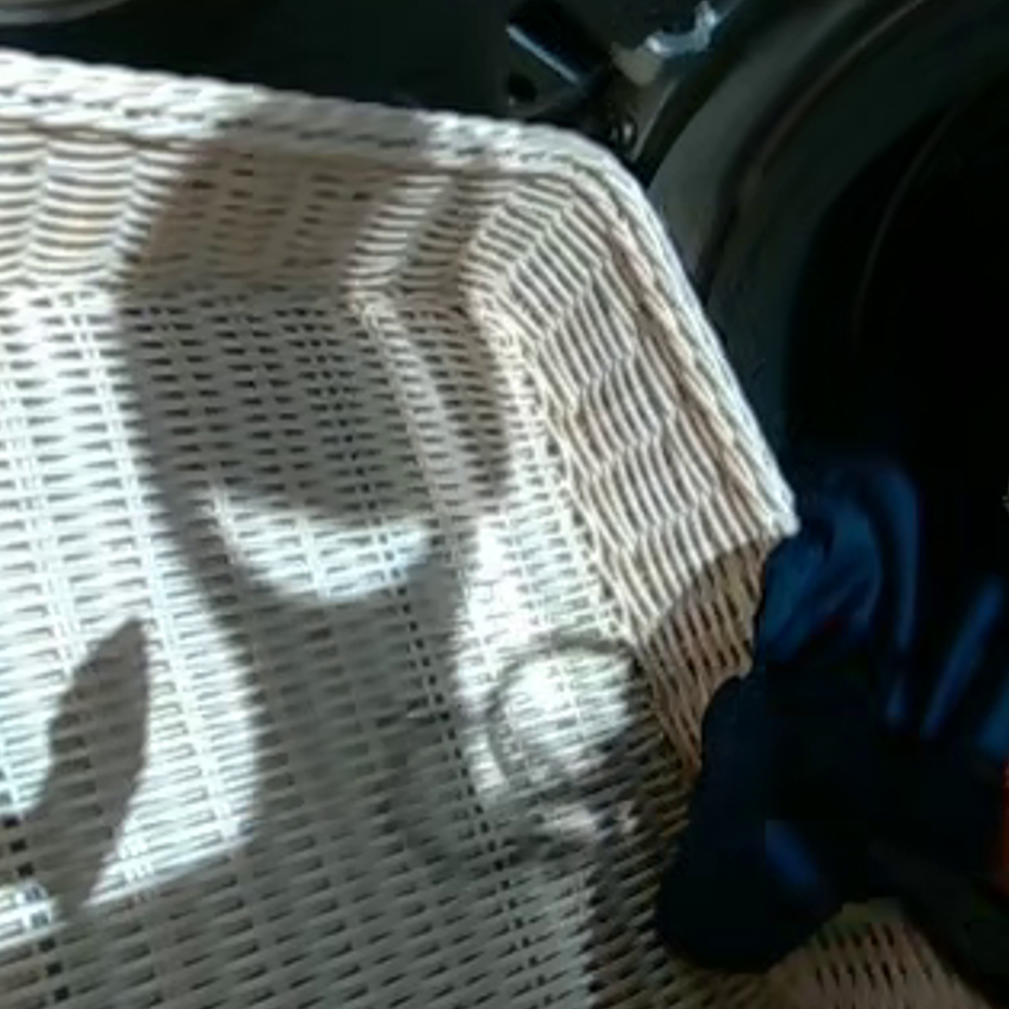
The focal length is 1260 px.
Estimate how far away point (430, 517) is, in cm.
36.2
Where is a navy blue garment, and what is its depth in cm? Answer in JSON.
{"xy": [872, 725], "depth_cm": 35.0}
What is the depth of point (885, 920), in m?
0.345
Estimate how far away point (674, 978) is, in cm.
35.3
